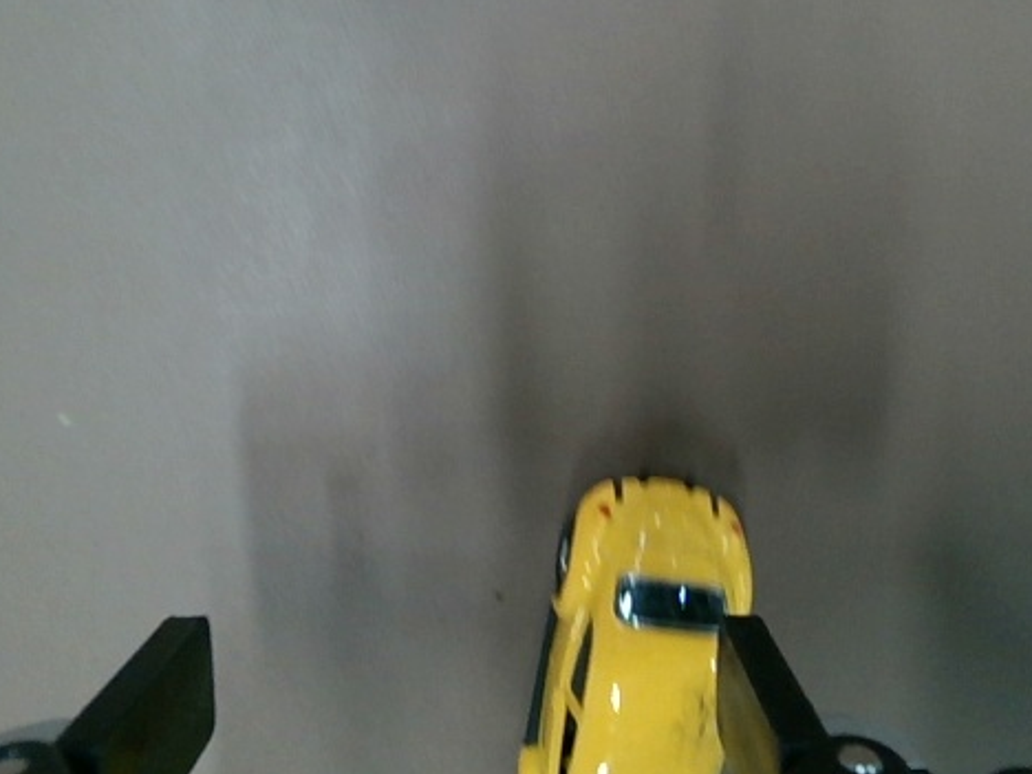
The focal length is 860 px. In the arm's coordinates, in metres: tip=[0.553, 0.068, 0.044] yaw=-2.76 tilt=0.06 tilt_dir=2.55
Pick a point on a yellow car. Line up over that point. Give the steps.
Yellow car: pixel (618, 753)
Where the gripper would land: (471, 539)
Gap right in the image ~ 0.031 m
Gap up in the image ~ -0.034 m
Image right, in the arm's axes = (cos(yaw), sin(yaw)) = (cos(-2.76), sin(-2.76)) = (-0.928, -0.372)
Image up, in the arm's axes = (-sin(yaw), cos(yaw)) = (0.372, -0.928)
Move = gap right * image right + gap up * image up = 0.031 * (-0.928, -0.372) + (-0.034) * (0.372, -0.928) = (-0.041, 0.020) m
Target = tip + move = (0.553, 0.068) + (-0.041, 0.020) = (0.512, 0.088) m
Distance to move = sqrt((-0.041)**2 + 0.020**2) = 0.046 m
Lined up before moving (within 0.02 m)? 0.046 >= 0.02, so no
